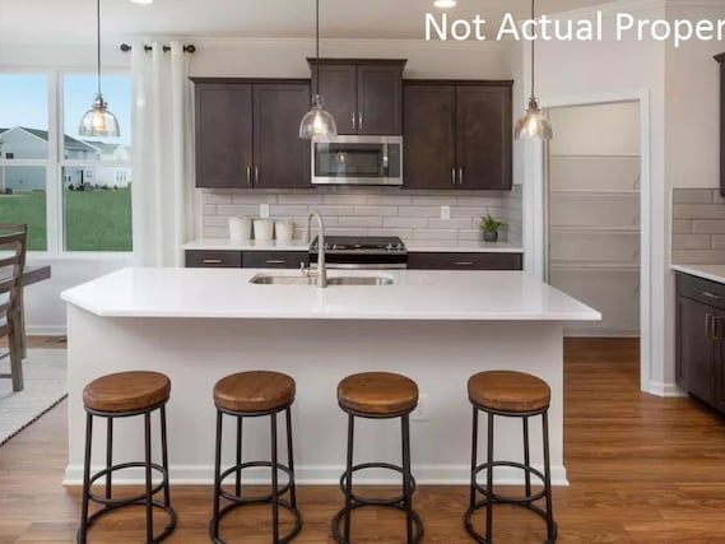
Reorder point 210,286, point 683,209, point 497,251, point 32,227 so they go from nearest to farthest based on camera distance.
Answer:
point 210,286 < point 683,209 < point 497,251 < point 32,227

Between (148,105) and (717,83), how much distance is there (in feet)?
13.8

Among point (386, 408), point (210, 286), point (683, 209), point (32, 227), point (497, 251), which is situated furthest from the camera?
point (32, 227)

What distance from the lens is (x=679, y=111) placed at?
438 cm

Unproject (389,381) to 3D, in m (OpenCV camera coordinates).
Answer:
(0.10, 0.43, 2.66)

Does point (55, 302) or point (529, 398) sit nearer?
point (529, 398)

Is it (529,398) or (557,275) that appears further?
(557,275)

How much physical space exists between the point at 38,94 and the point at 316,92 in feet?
8.61

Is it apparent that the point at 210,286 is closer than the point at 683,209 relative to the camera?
Yes

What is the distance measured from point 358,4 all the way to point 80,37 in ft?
8.85

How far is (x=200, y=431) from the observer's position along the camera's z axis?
3.09 meters

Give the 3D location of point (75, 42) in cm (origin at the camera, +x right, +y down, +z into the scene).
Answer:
(-249, -199, 591)

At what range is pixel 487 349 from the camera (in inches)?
120

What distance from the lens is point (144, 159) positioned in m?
5.62

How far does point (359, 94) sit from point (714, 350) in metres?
3.09

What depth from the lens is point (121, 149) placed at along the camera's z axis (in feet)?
20.3

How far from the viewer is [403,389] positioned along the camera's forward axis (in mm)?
2583

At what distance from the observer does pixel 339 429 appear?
3.10 meters

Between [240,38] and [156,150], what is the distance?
1161 mm

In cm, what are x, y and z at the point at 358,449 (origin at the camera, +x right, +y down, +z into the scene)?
(-2, 80, 310)

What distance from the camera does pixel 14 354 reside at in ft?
14.5

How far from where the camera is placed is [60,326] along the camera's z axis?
6123mm

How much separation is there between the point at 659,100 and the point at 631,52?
1.30 feet
